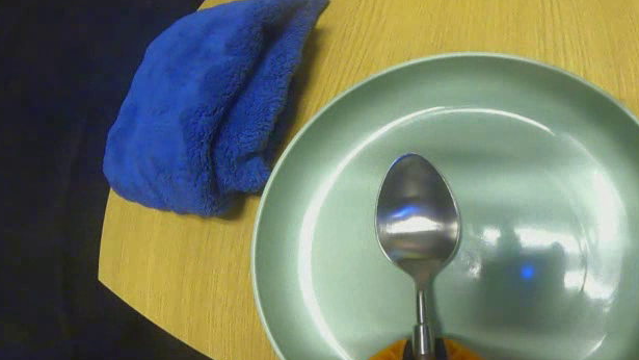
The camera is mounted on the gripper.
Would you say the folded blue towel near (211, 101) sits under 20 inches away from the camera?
Yep.
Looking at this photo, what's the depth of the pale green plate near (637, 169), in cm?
Close to 9.9 centimetres.
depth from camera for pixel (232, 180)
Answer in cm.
Depth: 19.2 centimetres.
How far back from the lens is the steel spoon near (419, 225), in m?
Roughly 0.143 metres.
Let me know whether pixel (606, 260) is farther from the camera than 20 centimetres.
Nope.
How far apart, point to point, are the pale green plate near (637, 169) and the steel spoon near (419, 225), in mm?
Around 105 millimetres, point to point.
